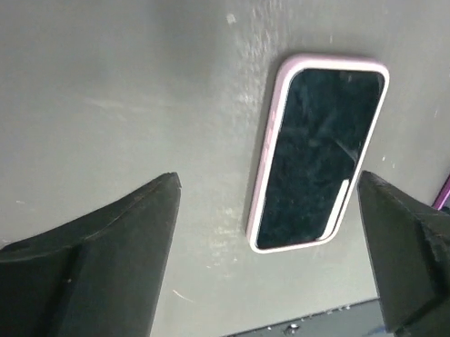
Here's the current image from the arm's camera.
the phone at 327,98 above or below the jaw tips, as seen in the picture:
above
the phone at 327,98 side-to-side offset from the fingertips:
3.7 cm right
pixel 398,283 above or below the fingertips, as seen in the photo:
below
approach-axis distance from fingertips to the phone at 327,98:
7.6 cm
